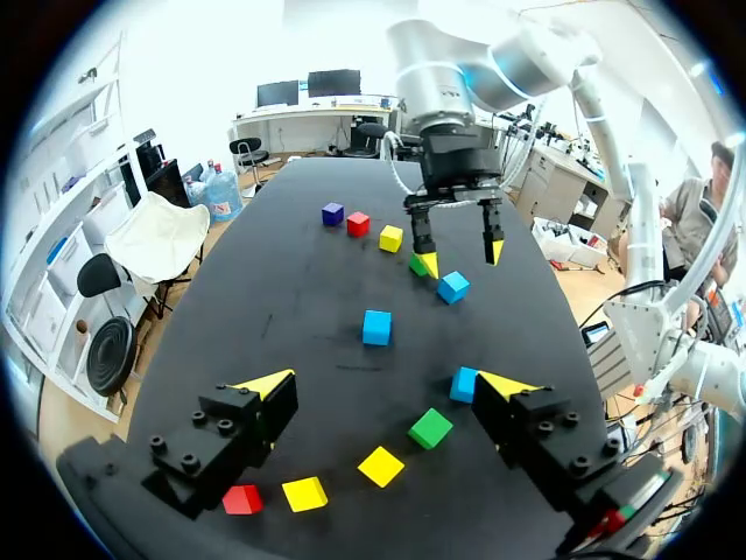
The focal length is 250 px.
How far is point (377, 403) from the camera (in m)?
0.247
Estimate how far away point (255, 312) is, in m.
0.310
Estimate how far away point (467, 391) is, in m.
0.231
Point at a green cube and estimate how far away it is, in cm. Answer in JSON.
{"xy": [431, 428], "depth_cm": 20.4}
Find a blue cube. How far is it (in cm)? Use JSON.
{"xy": [377, 326], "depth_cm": 28.0}
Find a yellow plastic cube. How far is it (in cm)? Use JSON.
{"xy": [392, 236], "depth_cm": 39.4}
